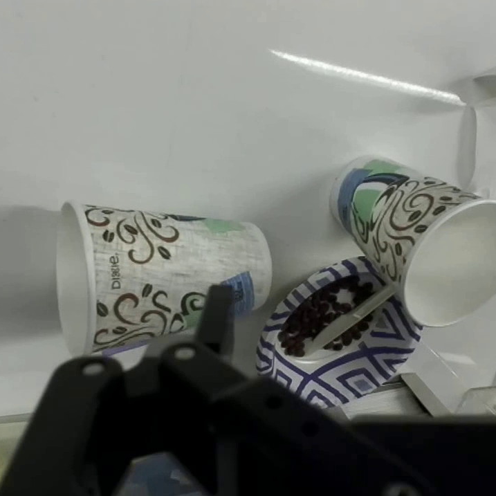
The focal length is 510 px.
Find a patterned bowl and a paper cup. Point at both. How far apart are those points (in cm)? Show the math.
Patterned bowl: pixel (331, 378), depth ~ 45.2 cm
Paper cup: pixel (144, 260), depth ~ 26.8 cm
Gap in the image plane ~ 16.2 cm
Depth gap = 45.2 - 26.8 = 18.4 cm
Total distance = sqrt(gap in the image plane**2 + depth gap**2) = sqrt(16.2**2 + 18.4**2) = 24.5 cm
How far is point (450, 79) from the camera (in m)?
0.367
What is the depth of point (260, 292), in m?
0.317
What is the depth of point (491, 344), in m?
0.562
